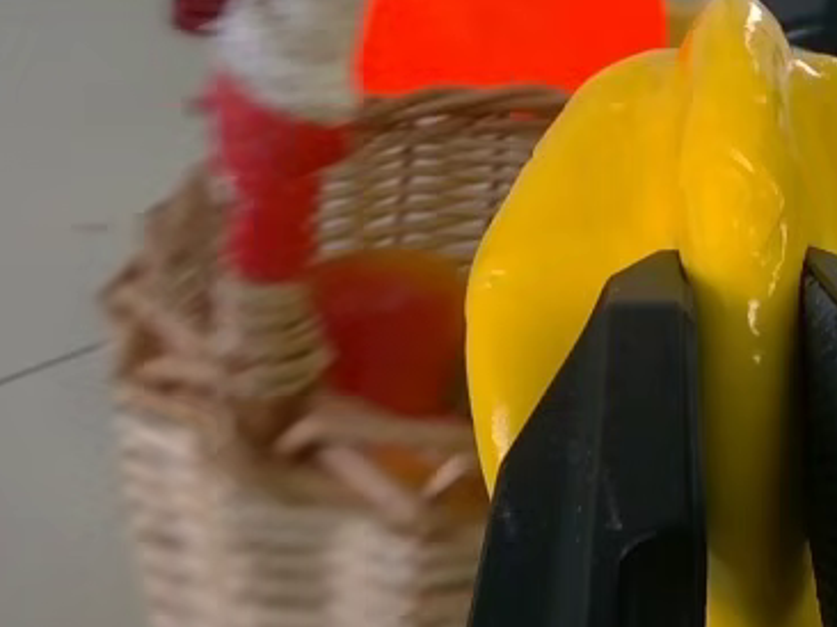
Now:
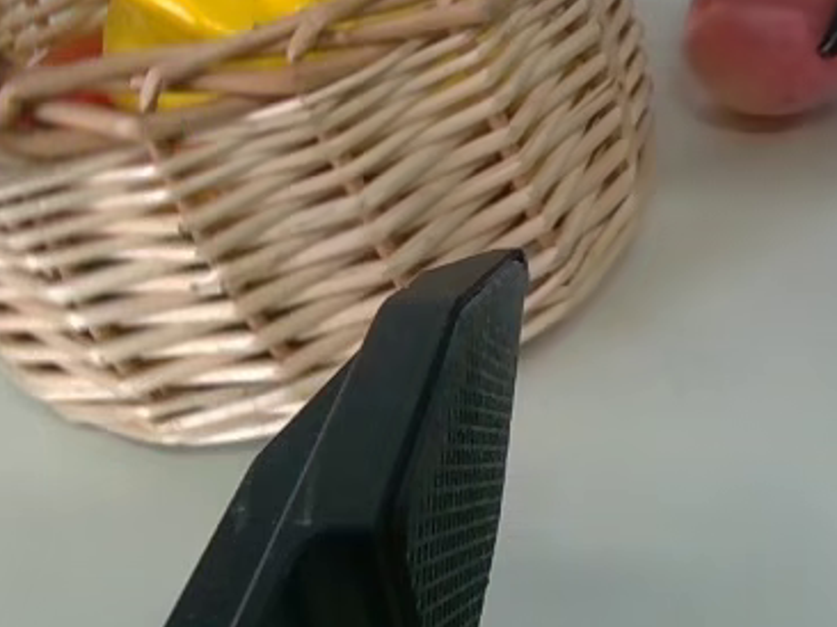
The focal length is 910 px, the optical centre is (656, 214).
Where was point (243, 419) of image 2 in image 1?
out of view
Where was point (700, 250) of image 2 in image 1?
out of view
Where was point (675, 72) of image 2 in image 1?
out of view
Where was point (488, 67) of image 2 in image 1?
hidden
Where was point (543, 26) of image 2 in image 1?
hidden
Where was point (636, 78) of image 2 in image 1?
out of view
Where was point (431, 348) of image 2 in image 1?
on the gripper
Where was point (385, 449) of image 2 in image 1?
on the gripper
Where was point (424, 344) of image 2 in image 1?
on the gripper
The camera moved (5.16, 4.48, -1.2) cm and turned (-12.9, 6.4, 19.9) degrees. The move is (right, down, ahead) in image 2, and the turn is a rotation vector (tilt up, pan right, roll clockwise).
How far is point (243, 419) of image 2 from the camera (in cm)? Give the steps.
Same point in image 1: out of view, so can't triangulate
Estimated depth ~ 20.9 cm
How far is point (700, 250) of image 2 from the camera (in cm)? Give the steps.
Same point in image 1: out of view, so can't triangulate
Estimated depth ~ 27.1 cm
